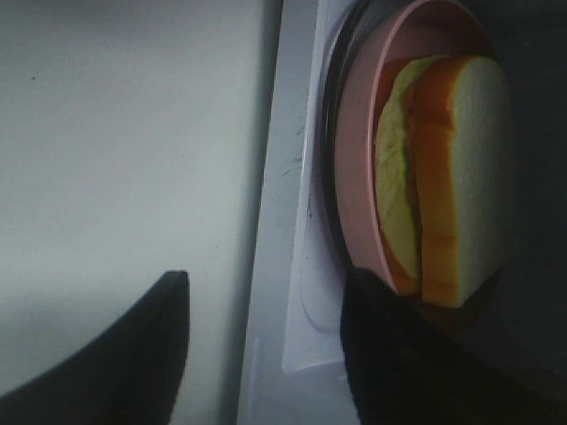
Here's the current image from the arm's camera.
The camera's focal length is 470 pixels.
[request] wrist cam: the pink plate located at (434,25) above or below the jaws' center line, how far
[reply] Up 58 mm.
[request] If the hand keeps moving straight where it points, how far until the fingertips are level with the pink plate located at (434,25)?
[reply] 215 mm.
[request] Is the pink plate located at (434,25) leftward or rightward of the gripper?
[reply] Right.
